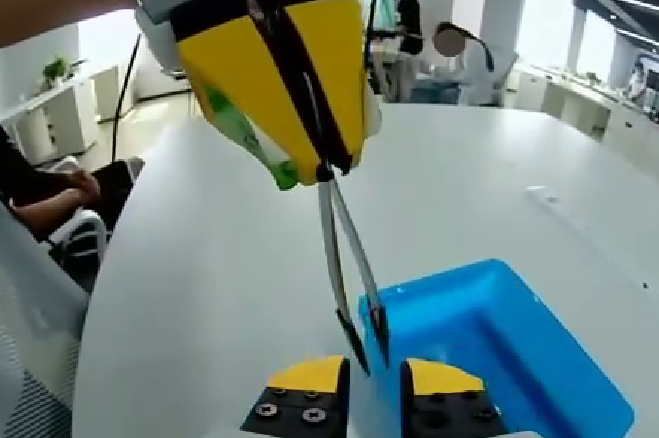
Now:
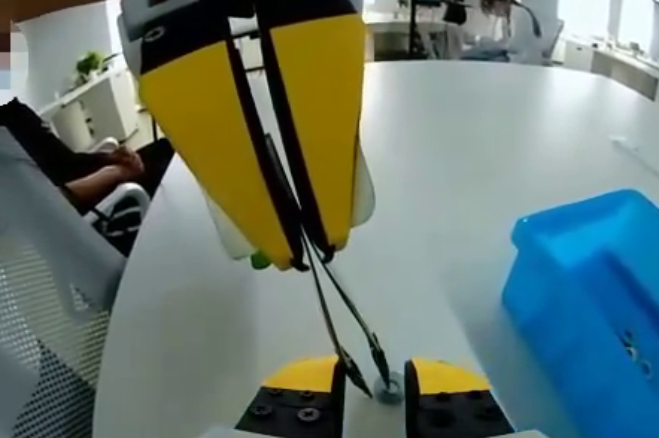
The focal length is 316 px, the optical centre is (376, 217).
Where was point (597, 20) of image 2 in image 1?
[555, 50]
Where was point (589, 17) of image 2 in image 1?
[548, 47]
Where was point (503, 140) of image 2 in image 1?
[410, 200]
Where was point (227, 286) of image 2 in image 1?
[166, 330]
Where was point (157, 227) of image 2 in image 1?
[113, 273]
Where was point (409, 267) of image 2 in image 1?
[299, 323]
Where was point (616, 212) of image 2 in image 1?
[482, 280]
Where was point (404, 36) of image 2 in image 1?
hidden
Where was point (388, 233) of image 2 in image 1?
[288, 292]
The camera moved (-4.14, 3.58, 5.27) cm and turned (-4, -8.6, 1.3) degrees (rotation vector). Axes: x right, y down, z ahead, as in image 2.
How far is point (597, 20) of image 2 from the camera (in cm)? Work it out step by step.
Same point in image 1: (555, 50)
Lens distortion: too large to triangulate
Depth by eye ~ 315.0 cm
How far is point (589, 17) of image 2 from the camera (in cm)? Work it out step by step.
Same point in image 1: (548, 47)
Lens distortion: too large to triangulate
Depth by eye ~ 310.7 cm
